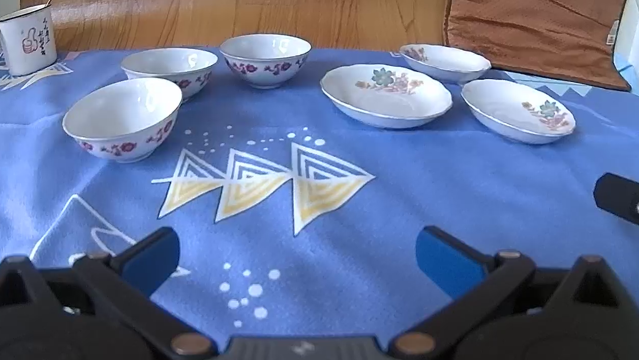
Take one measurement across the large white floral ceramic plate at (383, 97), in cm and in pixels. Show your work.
True span ≈ 11.7 cm
Opposite edges: (322, 89), (451, 104)
Span in the image = √((451 − 322)² + (104 − 89)²) = 130 px
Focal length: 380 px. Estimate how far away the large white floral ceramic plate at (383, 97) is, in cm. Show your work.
Distance = focal length × true span ÷ span in the image = 380 × 11.7 ÷ 130 = 34.2 cm
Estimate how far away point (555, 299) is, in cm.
6.4
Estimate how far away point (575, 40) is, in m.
0.52
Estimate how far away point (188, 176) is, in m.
0.25
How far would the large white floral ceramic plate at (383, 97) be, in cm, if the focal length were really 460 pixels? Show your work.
Distance = focal length × true span ÷ span in the image = 460 × 11.7 ÷ 130 = 41.4 cm
